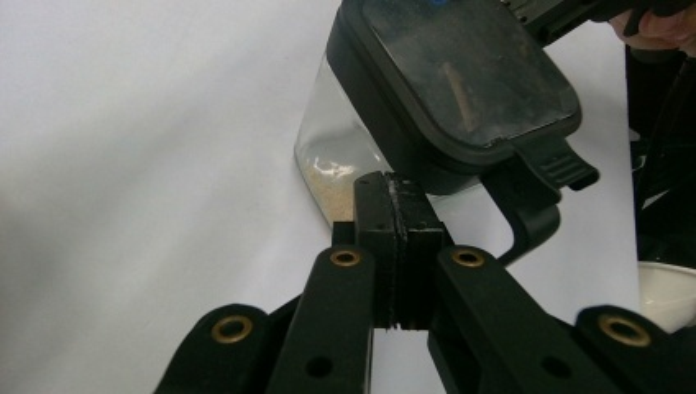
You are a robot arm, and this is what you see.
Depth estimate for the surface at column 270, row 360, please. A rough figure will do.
about 6 centimeters

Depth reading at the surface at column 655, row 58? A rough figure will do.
about 21 centimeters

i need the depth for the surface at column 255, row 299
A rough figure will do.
about 15 centimeters

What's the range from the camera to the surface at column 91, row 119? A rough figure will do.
about 16 centimeters

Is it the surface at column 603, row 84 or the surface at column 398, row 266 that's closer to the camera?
the surface at column 398, row 266

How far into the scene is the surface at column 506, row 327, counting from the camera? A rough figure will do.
about 6 centimeters

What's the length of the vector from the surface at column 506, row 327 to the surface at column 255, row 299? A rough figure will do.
about 11 centimeters

